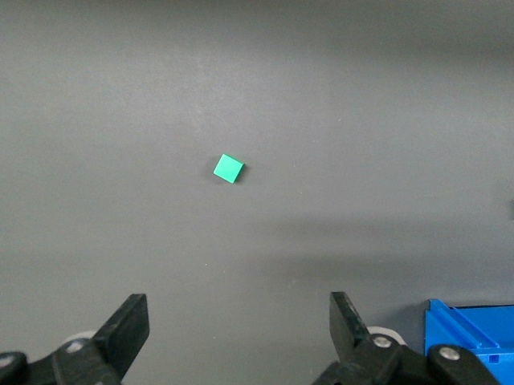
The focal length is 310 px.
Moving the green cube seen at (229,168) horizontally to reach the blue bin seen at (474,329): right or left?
right
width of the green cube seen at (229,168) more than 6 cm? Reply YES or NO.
NO
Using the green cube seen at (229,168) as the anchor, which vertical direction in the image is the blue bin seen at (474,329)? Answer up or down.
down
